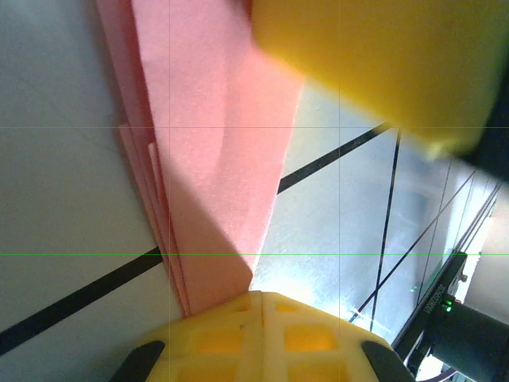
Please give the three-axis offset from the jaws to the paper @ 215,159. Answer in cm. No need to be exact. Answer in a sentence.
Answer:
The end effector reaches the paper @ 215,159 with its fingertips after moving 1 centimeter to the left, 5 centimeters up and 1 centimeter back.
